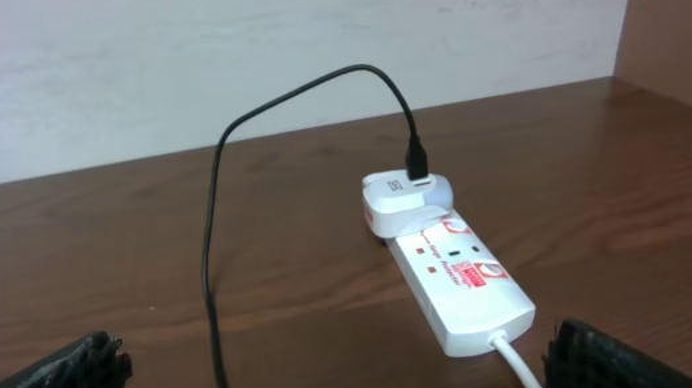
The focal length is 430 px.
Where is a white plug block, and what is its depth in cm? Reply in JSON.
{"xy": [478, 306], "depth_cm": 27.5}
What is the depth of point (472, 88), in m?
0.63
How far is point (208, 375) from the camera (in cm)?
28.6
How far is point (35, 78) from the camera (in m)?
0.52
